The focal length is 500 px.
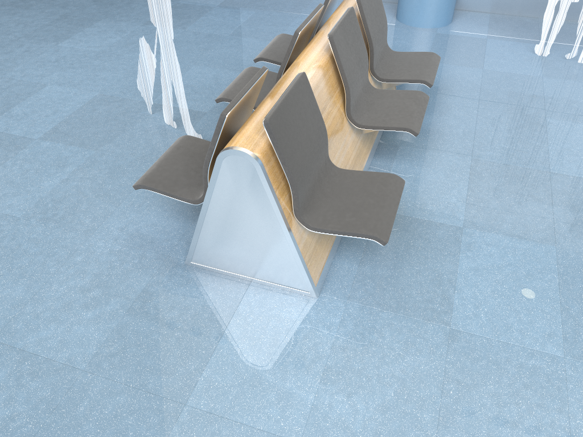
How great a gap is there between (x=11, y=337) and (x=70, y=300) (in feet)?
0.97

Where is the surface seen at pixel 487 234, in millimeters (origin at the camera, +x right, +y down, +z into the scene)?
(1099, 91, 2828)

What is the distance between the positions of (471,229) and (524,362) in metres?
0.87

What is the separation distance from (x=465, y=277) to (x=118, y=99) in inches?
118

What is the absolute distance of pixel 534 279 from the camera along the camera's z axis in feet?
8.45

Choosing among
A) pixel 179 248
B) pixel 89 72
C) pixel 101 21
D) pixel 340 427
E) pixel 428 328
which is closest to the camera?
pixel 340 427

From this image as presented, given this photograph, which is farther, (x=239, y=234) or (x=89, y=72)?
(x=89, y=72)

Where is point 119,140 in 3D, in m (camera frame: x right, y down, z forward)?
(-1.22, -0.55, 3.58)

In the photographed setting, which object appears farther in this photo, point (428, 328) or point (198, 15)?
point (198, 15)

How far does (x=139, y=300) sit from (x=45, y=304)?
450mm

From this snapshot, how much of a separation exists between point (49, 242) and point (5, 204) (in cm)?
51

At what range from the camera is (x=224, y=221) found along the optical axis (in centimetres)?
236

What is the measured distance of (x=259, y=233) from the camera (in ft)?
7.66

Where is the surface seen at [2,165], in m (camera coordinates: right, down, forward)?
(-1.92, -0.35, 3.36)

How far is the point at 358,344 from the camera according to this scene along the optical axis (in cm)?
228

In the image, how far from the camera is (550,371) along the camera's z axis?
217 centimetres

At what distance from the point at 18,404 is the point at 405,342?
1.66 meters

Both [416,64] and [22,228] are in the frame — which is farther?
[416,64]

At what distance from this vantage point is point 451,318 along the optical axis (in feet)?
7.83

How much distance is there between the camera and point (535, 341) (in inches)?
90.2

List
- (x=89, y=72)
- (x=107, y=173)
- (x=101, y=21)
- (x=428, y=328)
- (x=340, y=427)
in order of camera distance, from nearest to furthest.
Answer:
(x=340, y=427)
(x=428, y=328)
(x=107, y=173)
(x=89, y=72)
(x=101, y=21)

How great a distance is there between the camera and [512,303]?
2454 mm

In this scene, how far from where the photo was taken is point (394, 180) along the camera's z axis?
2536 mm
